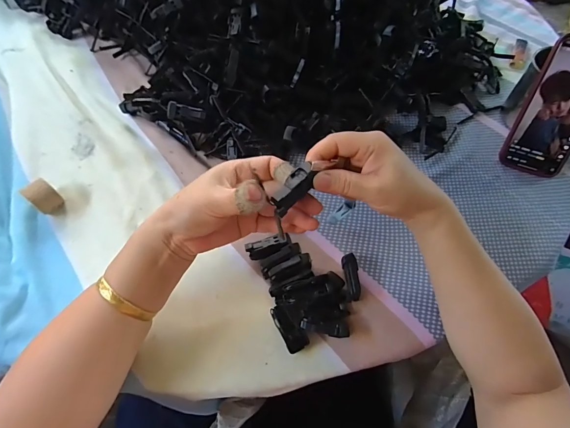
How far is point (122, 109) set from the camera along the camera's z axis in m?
0.466

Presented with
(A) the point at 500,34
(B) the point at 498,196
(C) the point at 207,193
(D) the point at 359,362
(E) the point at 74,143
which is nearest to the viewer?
(C) the point at 207,193

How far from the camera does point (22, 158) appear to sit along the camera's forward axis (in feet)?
1.450

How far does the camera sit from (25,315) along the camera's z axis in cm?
34.3

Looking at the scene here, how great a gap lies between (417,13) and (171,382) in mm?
520

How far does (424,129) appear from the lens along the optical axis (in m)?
0.440

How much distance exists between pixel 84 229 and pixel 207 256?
14.3cm

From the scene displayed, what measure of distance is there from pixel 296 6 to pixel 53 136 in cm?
36.6

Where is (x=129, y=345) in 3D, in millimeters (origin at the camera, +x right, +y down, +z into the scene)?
(-126, 107, 287)

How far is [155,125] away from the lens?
0.463m

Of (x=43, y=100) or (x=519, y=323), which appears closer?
(x=519, y=323)

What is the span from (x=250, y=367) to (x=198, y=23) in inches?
17.53

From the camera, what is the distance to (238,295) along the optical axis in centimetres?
34.9

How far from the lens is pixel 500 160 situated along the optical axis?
433 mm

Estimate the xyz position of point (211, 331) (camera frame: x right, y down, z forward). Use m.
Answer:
(-0.070, 0.113, 0.331)

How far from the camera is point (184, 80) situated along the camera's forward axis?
46.2cm

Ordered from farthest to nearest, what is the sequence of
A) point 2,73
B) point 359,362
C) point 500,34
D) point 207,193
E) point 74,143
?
point 500,34 > point 2,73 > point 74,143 > point 359,362 > point 207,193

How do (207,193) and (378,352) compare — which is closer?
(207,193)

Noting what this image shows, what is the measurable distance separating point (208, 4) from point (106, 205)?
302mm

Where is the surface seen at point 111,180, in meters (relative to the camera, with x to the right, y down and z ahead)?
(-0.206, -0.040, 0.423)

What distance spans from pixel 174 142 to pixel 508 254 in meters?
0.431

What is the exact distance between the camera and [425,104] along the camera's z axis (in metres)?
0.459

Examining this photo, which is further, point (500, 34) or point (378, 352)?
point (500, 34)
